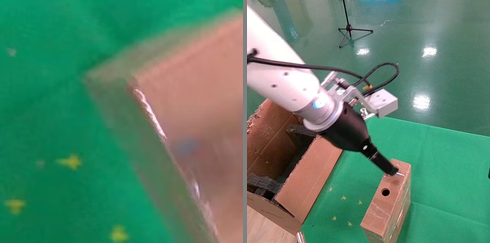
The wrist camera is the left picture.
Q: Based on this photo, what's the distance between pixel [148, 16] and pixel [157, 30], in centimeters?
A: ~1.4 centimeters.
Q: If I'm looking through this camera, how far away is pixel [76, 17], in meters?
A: ~0.391 meters.
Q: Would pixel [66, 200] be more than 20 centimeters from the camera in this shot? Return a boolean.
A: True
